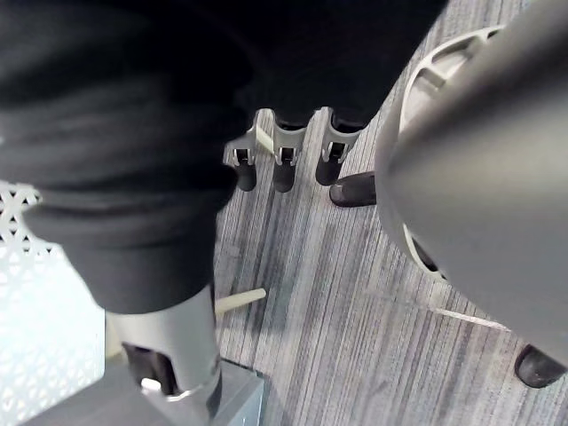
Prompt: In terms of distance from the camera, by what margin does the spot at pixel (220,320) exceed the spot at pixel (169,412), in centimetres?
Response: 64.5 cm

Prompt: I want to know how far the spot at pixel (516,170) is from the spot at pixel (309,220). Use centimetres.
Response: 55.9 cm

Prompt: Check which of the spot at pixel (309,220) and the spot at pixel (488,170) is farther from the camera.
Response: the spot at pixel (309,220)

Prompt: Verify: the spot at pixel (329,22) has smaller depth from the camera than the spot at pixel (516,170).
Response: yes

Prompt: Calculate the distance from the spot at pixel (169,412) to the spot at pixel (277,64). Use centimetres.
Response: 9.9 cm

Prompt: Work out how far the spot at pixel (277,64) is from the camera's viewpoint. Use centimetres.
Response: 6.1 cm

